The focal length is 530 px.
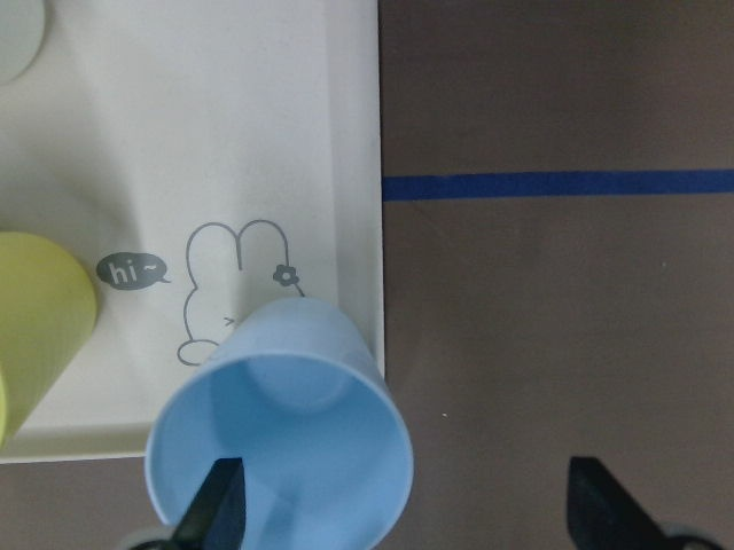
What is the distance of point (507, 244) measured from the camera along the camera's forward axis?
0.230 m

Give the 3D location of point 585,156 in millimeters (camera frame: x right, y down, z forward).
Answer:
(90, -51, 222)

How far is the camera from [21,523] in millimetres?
251

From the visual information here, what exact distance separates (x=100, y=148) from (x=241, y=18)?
7.4 centimetres

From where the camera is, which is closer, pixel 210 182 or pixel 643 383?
pixel 210 182

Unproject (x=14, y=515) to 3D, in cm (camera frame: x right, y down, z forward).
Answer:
(-16.8, 11.3, 25.0)

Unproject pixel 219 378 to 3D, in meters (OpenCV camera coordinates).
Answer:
(-0.058, 0.039, 0.206)

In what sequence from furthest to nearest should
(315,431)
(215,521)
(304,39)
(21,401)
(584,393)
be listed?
1. (584,393)
2. (315,431)
3. (304,39)
4. (21,401)
5. (215,521)

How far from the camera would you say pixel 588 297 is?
9.43 inches

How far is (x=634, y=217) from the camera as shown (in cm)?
23.1

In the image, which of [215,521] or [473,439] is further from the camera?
[473,439]

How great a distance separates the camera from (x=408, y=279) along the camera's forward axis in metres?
0.232

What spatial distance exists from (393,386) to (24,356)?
5.78 inches

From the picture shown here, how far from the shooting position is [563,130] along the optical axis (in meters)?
0.219

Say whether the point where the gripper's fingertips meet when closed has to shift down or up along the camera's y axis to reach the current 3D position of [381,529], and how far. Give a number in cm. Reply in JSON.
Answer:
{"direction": "down", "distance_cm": 2.1}

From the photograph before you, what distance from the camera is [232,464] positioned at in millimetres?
139

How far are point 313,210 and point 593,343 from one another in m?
0.142

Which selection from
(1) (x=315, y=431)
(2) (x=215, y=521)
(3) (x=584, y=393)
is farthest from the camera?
(3) (x=584, y=393)

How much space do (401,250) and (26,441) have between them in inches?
7.36

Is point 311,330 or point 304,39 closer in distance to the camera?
point 311,330

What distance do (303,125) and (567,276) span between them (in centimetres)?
13.1

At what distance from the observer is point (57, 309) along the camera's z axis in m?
0.185

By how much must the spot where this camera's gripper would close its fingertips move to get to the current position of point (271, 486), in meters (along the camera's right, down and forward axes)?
(-0.049, 0.021, 0.038)

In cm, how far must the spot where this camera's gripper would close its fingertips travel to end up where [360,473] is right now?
3.8

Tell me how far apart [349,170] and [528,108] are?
0.077 meters

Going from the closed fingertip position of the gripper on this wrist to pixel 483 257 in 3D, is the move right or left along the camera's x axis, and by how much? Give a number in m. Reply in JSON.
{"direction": "right", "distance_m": 0.037}

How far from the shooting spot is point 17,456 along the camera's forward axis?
0.756 feet
